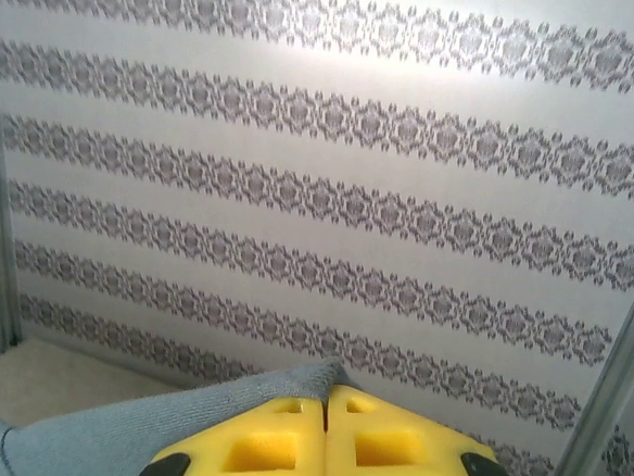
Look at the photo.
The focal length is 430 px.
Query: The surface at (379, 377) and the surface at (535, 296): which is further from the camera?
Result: the surface at (379, 377)
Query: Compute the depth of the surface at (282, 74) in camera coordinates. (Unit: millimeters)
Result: 687 millimeters
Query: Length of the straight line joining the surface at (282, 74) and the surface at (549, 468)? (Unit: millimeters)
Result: 820 millimeters
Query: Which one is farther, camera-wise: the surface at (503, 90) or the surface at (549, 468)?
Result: the surface at (549, 468)
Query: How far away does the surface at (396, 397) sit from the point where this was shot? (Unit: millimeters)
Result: 787 millimeters
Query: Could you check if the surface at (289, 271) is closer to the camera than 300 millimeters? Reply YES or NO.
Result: NO
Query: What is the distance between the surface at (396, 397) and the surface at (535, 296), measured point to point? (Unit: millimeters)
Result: 308 millimeters
